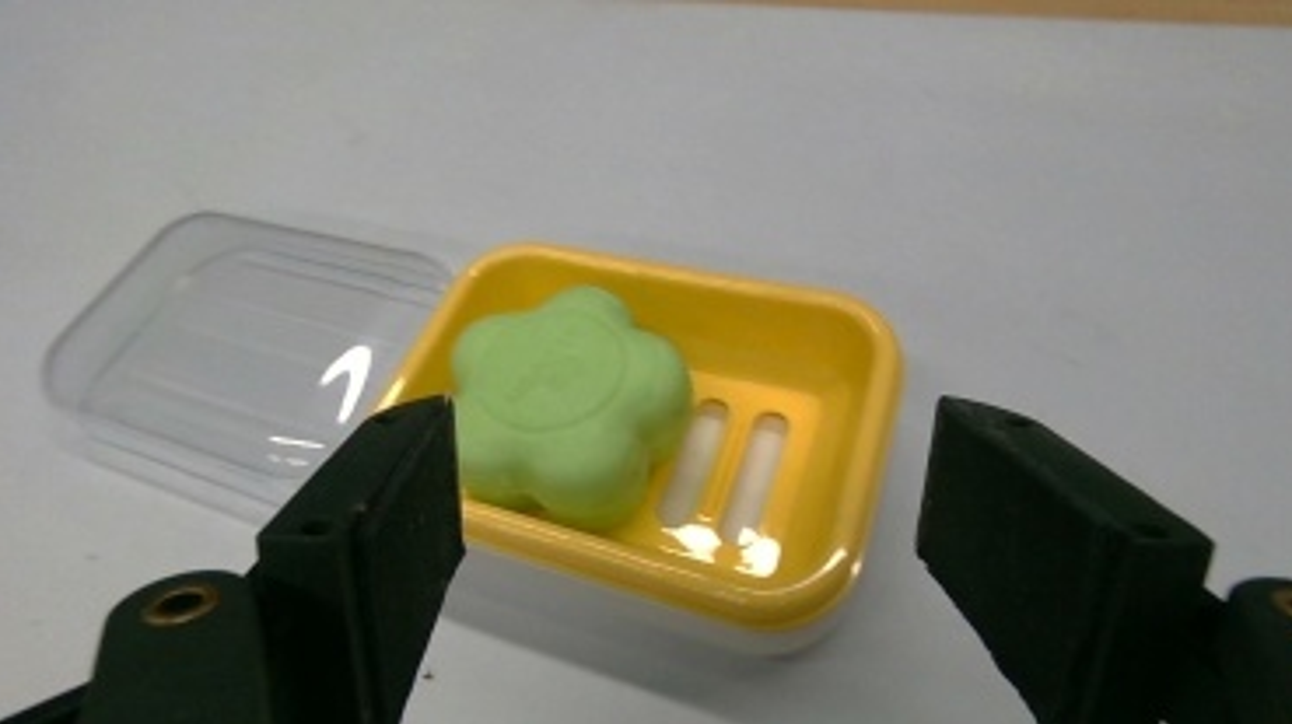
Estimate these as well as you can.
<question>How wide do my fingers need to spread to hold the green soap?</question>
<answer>Approximately 0.062m</answer>
